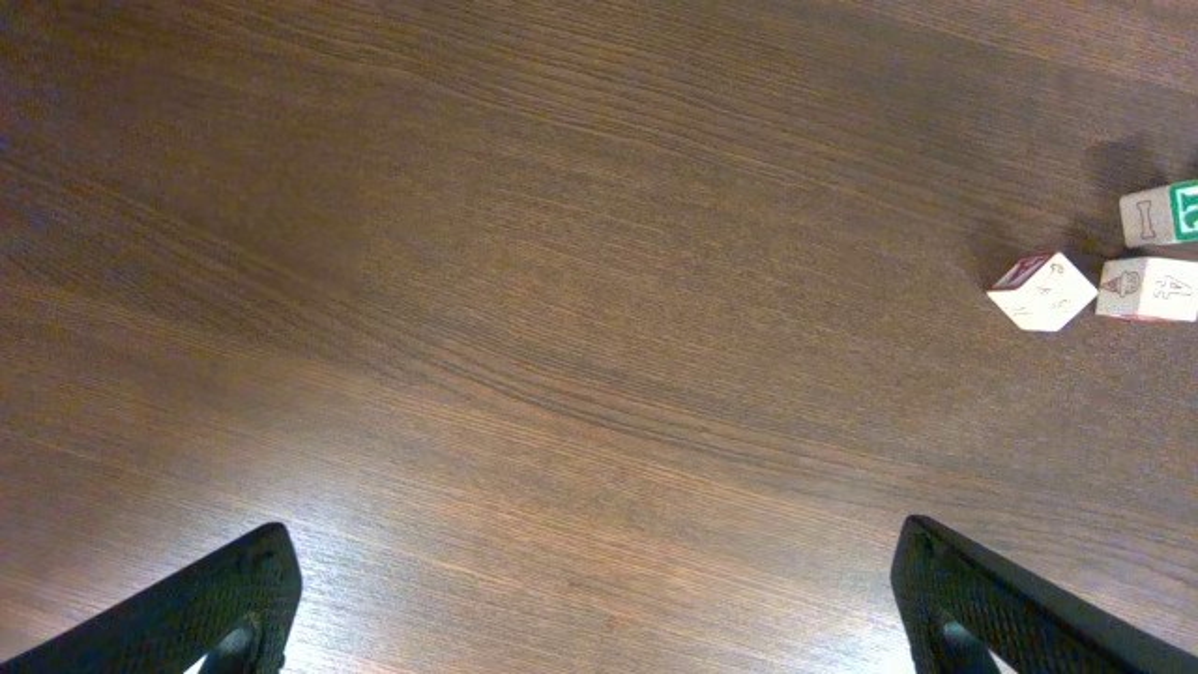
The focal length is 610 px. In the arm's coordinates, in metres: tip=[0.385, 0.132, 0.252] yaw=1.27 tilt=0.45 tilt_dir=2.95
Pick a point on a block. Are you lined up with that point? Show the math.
Block: pixel (1041, 291)
Spot straight below the gripper: (621, 391)
Offset right in the picture ≈ 0.219 m
Offset up in the picture ≈ 0.058 m
Picture right, in the arm's axes = (cos(yaw), sin(yaw)) = (cos(1.27), sin(1.27)) = (0.296, 0.955)
Picture up, in the arm's axes = (-sin(yaw), cos(yaw)) = (-0.955, 0.296)
Move = offset right · picture right + offset up · picture up = 0.219 · (0.296, 0.955) + 0.058 · (-0.955, 0.296) = (0.009, 0.226) m
New position = tip + move = (0.385, 0.132) + (0.009, 0.226) = (0.394, 0.358) m
Length of the move = √(0.009² + 0.226²) = 0.226 m
Lined up (within 0.02 m)? 0.226 ≥ 0.02, so no
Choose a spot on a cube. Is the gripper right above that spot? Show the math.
Cube: pixel (1157, 212)
Spot straight below the gripper: (621, 391)
Offset right in the picture ≈ 0.282 m
Offset up in the picture ≈ 0.101 m
Picture right, in the arm's axes = (cos(yaw), sin(yaw)) = (cos(1.27), sin(1.27)) = (0.296, 0.955)
Picture up, in the arm's axes = (-sin(yaw), cos(yaw)) = (-0.955, 0.296)
Move = offset right · picture right + offset up · picture up = 0.282 · (0.296, 0.955) + 0.101 · (-0.955, 0.296) = (-0.013, 0.299) m
New position = tip + move = (0.385, 0.132) + (-0.013, 0.299) = (0.372, 0.431) m
Length of the move = √((-0.013)² + 0.299²) = 0.299 m
Lined up (within 0.02 m)? 0.299 ≥ 0.02, so no
